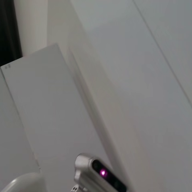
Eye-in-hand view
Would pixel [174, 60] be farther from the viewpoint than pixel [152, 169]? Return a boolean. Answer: False
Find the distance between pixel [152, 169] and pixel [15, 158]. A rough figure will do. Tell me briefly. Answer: Around 81 centimeters.
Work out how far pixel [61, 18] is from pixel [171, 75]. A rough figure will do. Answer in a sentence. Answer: I get 78 centimeters.
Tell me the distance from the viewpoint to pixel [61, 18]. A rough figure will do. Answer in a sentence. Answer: That's 119 centimeters.
